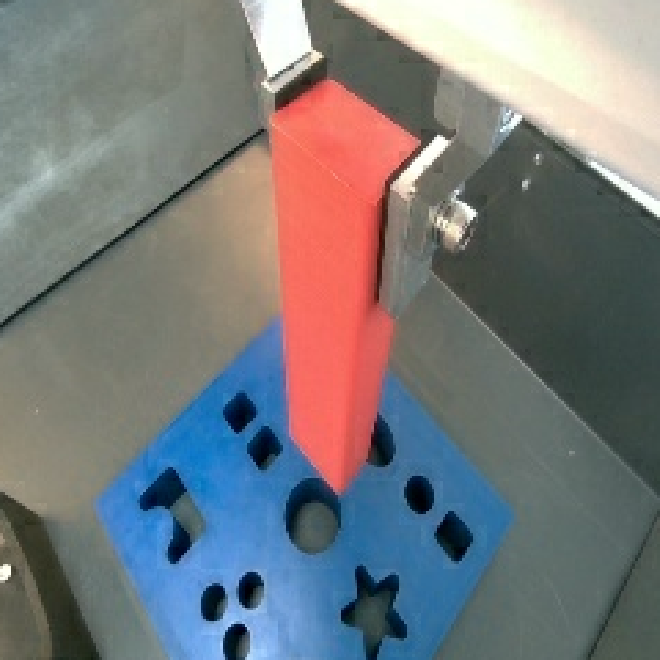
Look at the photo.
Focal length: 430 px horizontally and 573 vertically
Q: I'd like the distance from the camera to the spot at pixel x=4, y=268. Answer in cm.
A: I'd estimate 44.2 cm.
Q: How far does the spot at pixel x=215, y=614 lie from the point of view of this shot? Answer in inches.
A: Estimated at 12.6 in.
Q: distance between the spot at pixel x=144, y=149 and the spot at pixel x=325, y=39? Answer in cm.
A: Close to 23.2 cm.
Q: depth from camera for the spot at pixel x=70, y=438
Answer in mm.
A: About 393 mm.
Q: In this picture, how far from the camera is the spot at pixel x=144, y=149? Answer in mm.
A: Around 498 mm.
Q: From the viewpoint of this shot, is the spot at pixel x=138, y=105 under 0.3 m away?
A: No
